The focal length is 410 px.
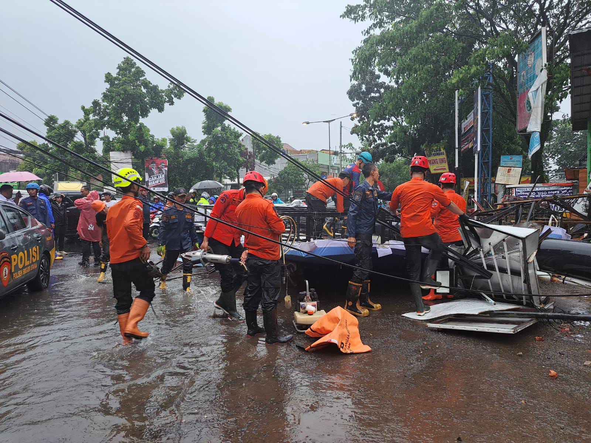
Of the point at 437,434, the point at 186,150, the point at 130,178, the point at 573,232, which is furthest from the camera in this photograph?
the point at 186,150

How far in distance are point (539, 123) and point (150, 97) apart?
27714 mm

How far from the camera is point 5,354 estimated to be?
427cm

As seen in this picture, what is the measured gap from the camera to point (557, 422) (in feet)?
9.16

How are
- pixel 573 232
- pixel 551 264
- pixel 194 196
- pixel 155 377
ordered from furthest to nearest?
pixel 194 196 > pixel 573 232 > pixel 551 264 > pixel 155 377

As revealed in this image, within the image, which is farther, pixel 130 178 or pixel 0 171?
pixel 0 171

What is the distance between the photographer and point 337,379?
3566mm

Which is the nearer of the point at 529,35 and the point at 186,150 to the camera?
the point at 529,35

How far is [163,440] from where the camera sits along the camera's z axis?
267 centimetres

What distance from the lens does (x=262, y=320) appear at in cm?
544

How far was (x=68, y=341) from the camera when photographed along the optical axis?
4.64m

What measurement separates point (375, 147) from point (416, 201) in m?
20.6

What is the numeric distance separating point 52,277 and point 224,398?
7.18 metres

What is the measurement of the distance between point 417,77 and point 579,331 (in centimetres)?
1483

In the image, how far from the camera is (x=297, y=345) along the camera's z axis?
14.4ft

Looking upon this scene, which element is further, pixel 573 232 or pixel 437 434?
pixel 573 232

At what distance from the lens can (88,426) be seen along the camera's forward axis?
9.28 feet

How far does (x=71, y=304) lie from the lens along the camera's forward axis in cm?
643

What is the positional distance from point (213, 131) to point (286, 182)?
601 inches

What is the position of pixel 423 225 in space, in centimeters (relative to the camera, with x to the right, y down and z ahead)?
(165, 5, 524)

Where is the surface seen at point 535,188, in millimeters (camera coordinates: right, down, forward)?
(7265, -991, 12352)

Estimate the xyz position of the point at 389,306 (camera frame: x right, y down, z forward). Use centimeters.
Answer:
(140, 127, 609)

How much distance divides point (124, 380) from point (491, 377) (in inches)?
125
